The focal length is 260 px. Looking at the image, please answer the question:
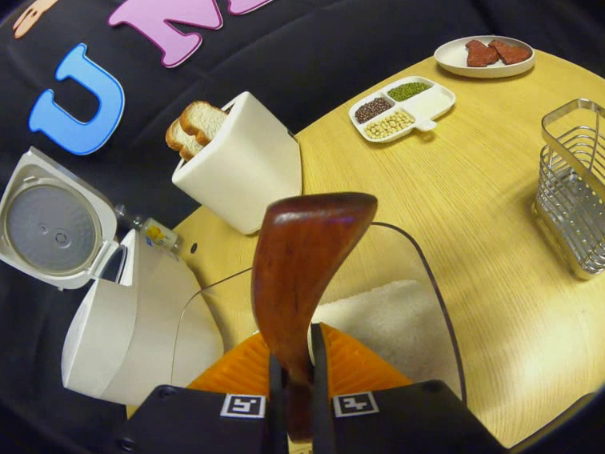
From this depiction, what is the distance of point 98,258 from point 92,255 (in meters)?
0.01

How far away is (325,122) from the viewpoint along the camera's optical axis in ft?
1.64

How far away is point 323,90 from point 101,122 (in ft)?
1.95

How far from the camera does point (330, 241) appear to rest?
73 mm

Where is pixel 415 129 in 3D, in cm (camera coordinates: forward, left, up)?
(32.0, -16.5, 15.7)

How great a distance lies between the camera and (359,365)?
9.4 centimetres

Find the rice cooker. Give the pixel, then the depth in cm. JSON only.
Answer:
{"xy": [126, 336], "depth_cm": 16.2}

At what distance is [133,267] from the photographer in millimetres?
239

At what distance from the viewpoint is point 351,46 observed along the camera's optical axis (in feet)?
1.54

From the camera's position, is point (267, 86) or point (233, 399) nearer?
point (233, 399)

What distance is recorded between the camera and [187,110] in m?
0.30

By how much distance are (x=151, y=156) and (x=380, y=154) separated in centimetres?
57.4

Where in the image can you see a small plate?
(485, 56)

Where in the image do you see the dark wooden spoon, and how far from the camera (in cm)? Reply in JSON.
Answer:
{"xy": [302, 263], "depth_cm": 7.5}

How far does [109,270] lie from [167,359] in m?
0.27

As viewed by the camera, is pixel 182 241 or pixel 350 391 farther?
pixel 182 241

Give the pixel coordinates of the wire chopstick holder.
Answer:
(594, 188)

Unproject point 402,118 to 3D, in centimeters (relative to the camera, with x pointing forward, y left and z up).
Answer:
(33.4, -15.2, 18.3)

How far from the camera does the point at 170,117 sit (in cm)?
52.8

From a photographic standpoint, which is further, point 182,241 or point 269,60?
point 182,241

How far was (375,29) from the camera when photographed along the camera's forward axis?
1.420 ft

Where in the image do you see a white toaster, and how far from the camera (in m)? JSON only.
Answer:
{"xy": [242, 164], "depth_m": 0.303}
